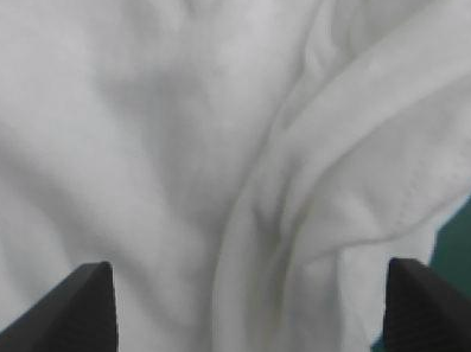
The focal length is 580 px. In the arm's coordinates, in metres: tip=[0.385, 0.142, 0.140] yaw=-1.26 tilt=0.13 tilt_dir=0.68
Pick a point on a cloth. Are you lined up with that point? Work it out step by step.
Cloth: at (240, 98)
Spot straight below the gripper: (250, 211)
Gap right in the image ≈ -0.004 m
Gap up in the image ≈ 0.034 m
Image right, in the arm's axes = (cos(yaw), sin(yaw)) = (cos(-1.26), sin(-1.26)) = (0.306, -0.952)
Image up, in the arm's axes = (-sin(yaw), cos(yaw)) = (0.952, 0.306)
Move = gap right × image right + gap up × image up = -0.004 × (0.306, -0.952) + 0.034 × (0.952, 0.306) = (0.031, 0.014) m
Target = tip + move = (0.385, 0.142) + (0.031, 0.014) = (0.416, 0.156) m
Distance to move = √(0.031² + 0.014²) = 0.034 m
Lined up (within 0.02 m)? 0.034 ≥ 0.02, so no
